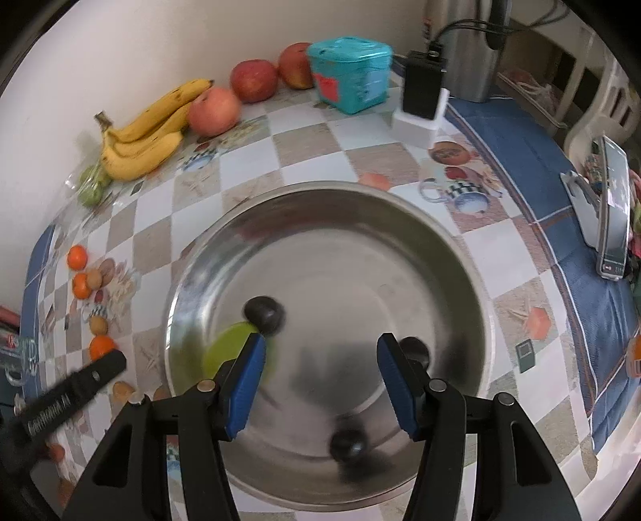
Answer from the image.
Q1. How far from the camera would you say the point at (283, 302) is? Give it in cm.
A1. 18.6 centimeters.

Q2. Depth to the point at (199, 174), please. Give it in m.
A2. 0.249 meters.

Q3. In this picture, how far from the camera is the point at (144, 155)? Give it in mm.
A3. 252 millimeters.

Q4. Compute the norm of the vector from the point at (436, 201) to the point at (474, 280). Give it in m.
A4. 0.091 meters.

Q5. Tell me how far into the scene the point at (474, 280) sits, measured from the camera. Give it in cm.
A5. 13.8 centimeters.

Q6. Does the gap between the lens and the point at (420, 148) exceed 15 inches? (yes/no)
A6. No.

